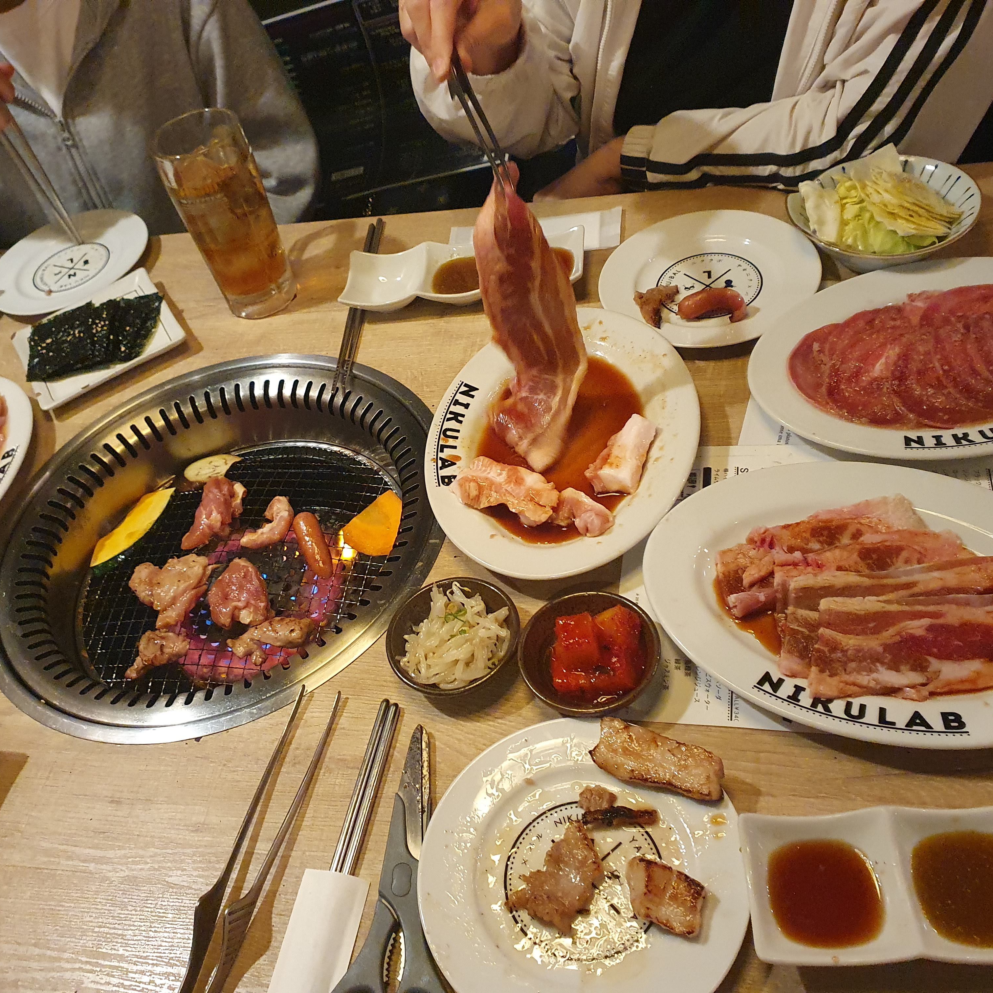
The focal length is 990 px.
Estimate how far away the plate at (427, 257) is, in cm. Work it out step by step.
Edges: (346, 282), (583, 259)
Physical span ≈ 20.2 cm
Span in the image = √((583 - 346)² + (282 - 259)²) = 238 px
Distance = focal length × physical span / span in the image = 990 × 20.2 / 238 = 84.0 cm
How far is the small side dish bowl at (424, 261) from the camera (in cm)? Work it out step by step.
Edges: (346, 282), (582, 259)
Physical span ≈ 20.1 cm
Span in the image = √((582 - 346)² + (282 - 259)²) = 237 px
Distance = focal length × physical span / span in the image = 990 × 20.1 / 237 = 84.0 cm
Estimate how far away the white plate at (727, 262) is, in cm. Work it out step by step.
Edges: (599, 277), (821, 277)
Physical span ≈ 17.5 cm
Span in the image = 821 - 599 = 222 px
Distance = focal length × physical span / span in the image = 990 × 17.5 / 222 = 78.0 cm
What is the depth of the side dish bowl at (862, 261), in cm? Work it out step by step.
Edges: (812, 242), (976, 184)
Physical span ≈ 13.4 cm
Span in the image = √((976 - 812)² + (242 - 184)²) = 174 px
Distance = focal length × physical span / span in the image = 990 × 13.4 / 174 = 76.2 cm
